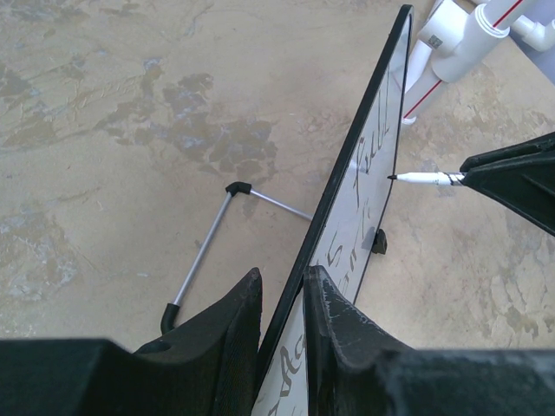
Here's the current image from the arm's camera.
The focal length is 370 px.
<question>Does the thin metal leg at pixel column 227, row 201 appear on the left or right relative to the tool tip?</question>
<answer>Left</answer>
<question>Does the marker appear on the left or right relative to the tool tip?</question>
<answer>Right</answer>
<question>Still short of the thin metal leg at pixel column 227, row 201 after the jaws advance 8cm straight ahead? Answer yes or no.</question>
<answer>Yes</answer>
